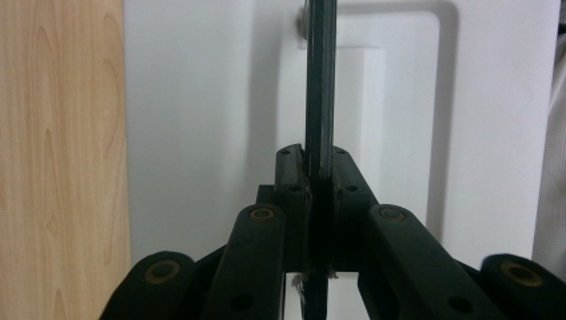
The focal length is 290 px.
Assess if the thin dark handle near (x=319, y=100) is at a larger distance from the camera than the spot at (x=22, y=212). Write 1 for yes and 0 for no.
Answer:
0
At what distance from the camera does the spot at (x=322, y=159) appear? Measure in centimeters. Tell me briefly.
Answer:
From the viewpoint of this photo, the spot at (x=322, y=159) is 8.9 cm away.
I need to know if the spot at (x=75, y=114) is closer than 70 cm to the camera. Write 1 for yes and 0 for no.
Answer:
1
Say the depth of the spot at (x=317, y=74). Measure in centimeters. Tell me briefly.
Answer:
The distance from the camera to the spot at (x=317, y=74) is 8.7 cm.
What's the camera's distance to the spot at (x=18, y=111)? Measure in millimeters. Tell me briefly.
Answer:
The z-distance from the camera to the spot at (x=18, y=111) is 288 mm.
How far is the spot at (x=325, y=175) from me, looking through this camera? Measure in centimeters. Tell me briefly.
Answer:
The distance between the lens and the spot at (x=325, y=175) is 9.0 cm.
